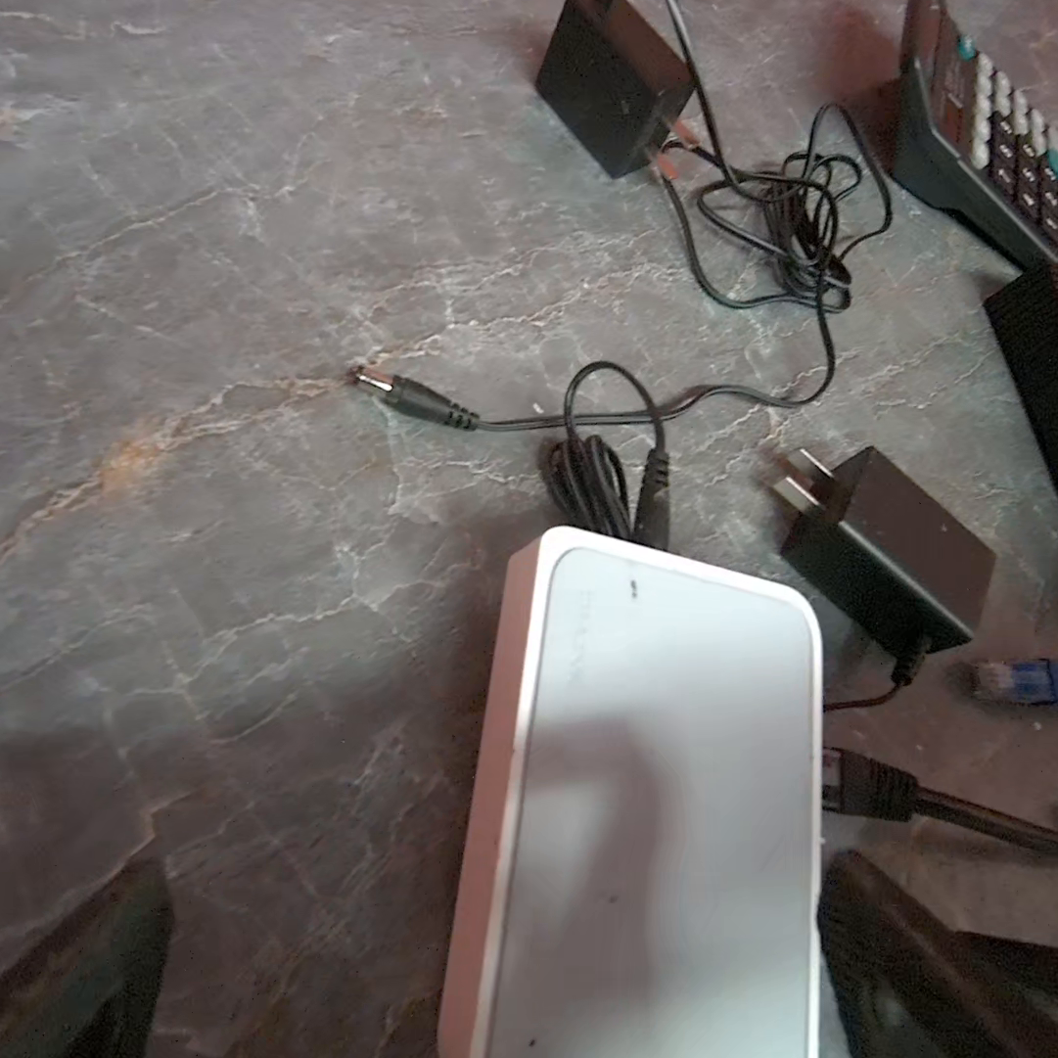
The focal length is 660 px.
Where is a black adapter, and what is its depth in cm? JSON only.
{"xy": [876, 541], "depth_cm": 18.6}
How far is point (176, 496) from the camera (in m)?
0.15
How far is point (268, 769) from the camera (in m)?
0.14
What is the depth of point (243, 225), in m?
0.19
